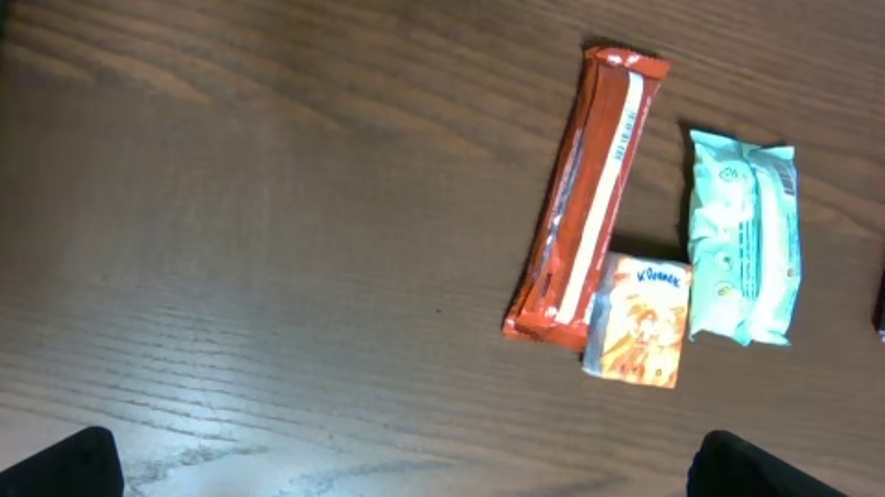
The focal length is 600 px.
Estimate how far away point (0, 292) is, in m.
0.31
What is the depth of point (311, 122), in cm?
33.2
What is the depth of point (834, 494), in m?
0.07
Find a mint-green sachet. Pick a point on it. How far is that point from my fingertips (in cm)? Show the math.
Where the fingertips would meet: at (395, 463), depth ≈ 9.5 cm
Mint-green sachet: at (743, 218), depth ≈ 34.3 cm
Ahead = object depth − fingertip depth = 34.3 − 9.5 = 24.8 cm
Right of the fingertips ≈ 19.8 cm
Down from the fingertips ≈ -5.2 cm
Total distance = √(ahead² + right² + down²) = √(24.8² + 19.8² + (-5.2)²) = 32.2 cm
